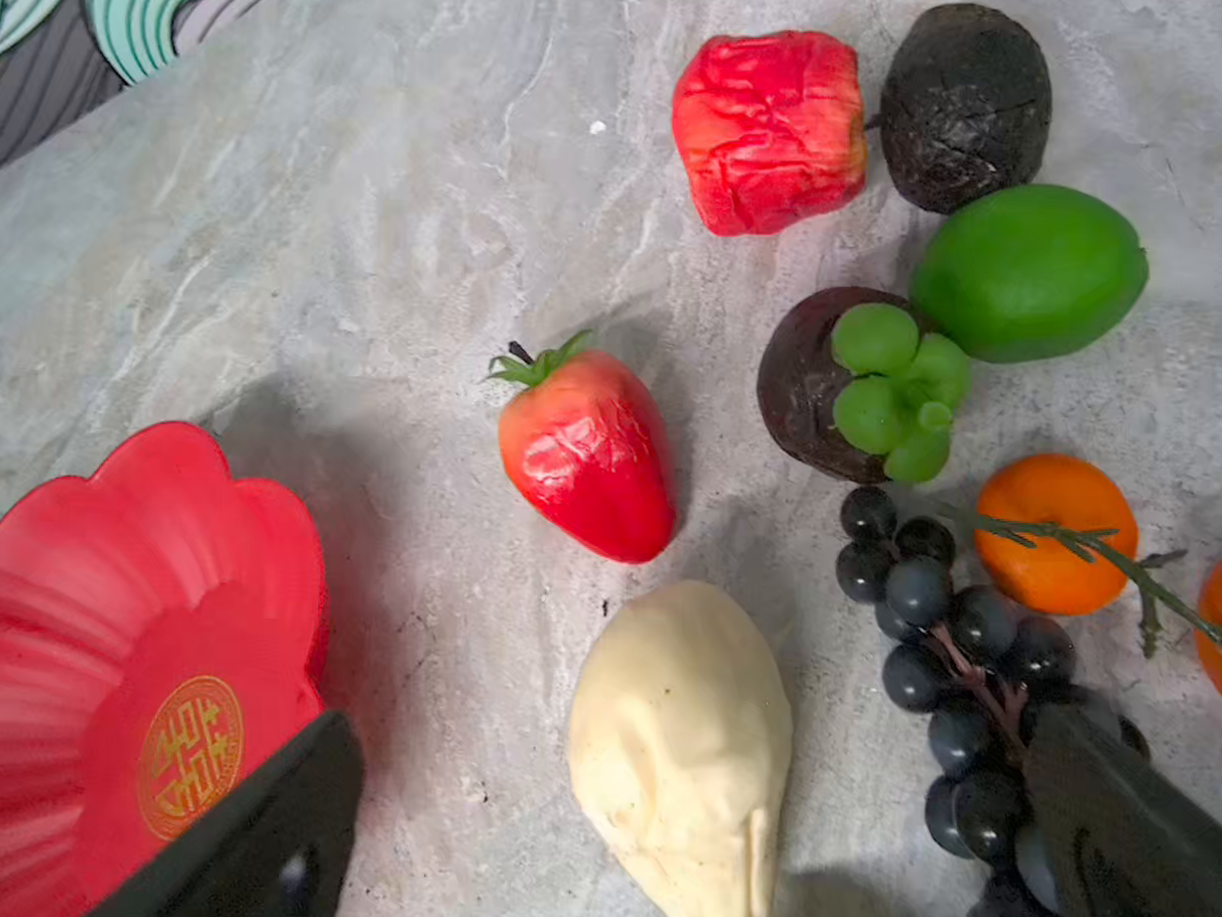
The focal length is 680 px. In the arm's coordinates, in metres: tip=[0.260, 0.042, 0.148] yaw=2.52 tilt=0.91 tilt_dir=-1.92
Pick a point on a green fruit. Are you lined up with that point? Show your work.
Green fruit: at (1032, 273)
Spot straight below the gripper: (833, 697)
Gap right in the image: about 0.073 m
Gap up in the image: about 0.106 m
Image right, in the arm's axes = (cos(yaw), sin(yaw)) = (cos(2.52), sin(2.52)) = (-0.813, 0.582)
Image up, in the arm's axes = (-sin(yaw), cos(yaw)) = (-0.582, -0.813)
Move = gap right * image right + gap up * image up = 0.073 * (-0.813, 0.582) + 0.106 * (-0.582, -0.813) = (-0.121, -0.044) m
Goal = tip + move = (0.260, 0.042) + (-0.121, -0.044) = (0.139, -0.002) m
Distance to move = sqrt((-0.121)^2 + (-0.044)^2) = 0.129 m
Lined up (within 0.02 m)? 0.129 >= 0.02, so no
